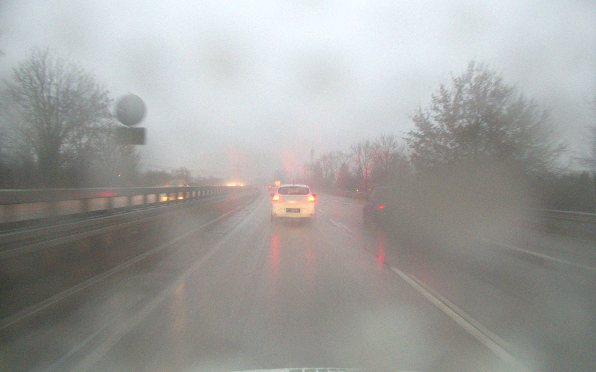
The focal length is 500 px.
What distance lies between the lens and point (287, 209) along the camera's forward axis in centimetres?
1810

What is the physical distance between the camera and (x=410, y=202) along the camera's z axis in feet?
57.4

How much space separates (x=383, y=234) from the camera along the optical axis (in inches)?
684

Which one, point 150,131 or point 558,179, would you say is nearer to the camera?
point 150,131

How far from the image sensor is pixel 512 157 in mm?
32498

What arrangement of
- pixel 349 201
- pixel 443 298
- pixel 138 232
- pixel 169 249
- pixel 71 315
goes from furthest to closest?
1. pixel 349 201
2. pixel 138 232
3. pixel 169 249
4. pixel 443 298
5. pixel 71 315

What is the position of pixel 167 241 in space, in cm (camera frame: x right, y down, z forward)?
(-323, 133, 1191)

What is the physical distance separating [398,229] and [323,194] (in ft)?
9.62

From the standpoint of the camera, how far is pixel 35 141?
42.5 meters

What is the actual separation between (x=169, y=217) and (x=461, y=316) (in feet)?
39.8

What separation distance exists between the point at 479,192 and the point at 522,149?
7.70 m

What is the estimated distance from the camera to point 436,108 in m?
43.4

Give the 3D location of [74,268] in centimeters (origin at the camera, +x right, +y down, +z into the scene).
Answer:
(-362, 130, 796)

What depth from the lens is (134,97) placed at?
481 inches

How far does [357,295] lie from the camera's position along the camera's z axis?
6.88 metres

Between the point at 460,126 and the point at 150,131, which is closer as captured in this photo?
the point at 150,131

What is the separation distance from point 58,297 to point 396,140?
13188 mm

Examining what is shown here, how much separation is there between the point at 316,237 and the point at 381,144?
3.93 metres

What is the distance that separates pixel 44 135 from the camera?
1702 inches

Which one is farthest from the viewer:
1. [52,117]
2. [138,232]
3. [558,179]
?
[52,117]

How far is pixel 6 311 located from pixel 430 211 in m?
14.2

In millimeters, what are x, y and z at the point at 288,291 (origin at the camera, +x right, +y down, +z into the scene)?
(-207, 1468, 7087)

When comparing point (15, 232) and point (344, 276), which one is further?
point (344, 276)
